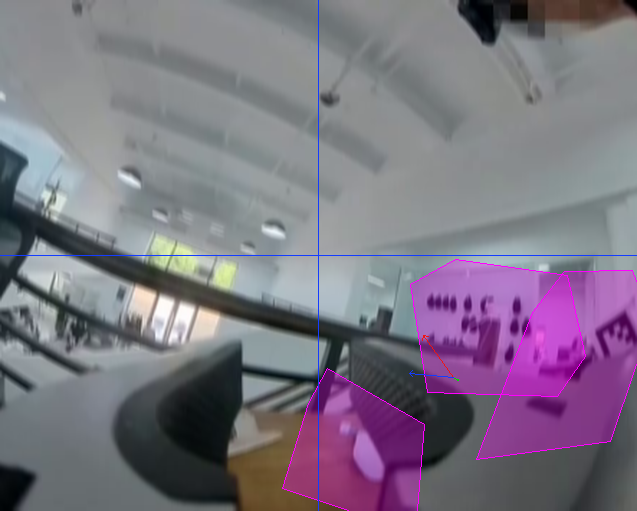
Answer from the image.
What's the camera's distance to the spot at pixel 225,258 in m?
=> Its depth is about 5.9 m.
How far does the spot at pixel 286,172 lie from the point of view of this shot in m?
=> 4.5 m from the camera.
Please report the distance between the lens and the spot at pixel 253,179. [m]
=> I'd say 4.9 m.
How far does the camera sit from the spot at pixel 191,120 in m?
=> Estimated at 3.4 m.
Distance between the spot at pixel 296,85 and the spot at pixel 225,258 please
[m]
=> approx 4.8 m
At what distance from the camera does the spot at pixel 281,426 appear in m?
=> Maybe 0.5 m.
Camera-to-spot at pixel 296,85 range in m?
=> It's roughly 2.5 m from the lens.
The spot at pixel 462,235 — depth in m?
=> 2.3 m.
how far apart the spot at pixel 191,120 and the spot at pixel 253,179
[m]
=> Close to 1.9 m.
